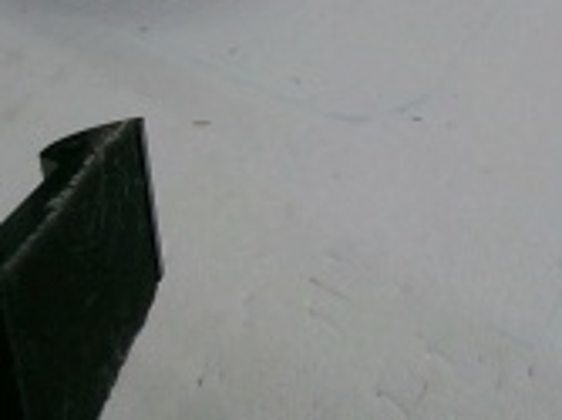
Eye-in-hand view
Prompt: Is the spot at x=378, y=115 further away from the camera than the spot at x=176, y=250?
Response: yes

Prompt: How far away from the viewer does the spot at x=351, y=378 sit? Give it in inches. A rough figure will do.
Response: 8

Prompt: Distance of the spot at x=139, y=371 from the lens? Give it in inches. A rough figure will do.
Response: 8

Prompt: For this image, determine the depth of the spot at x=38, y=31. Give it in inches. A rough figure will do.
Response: 12

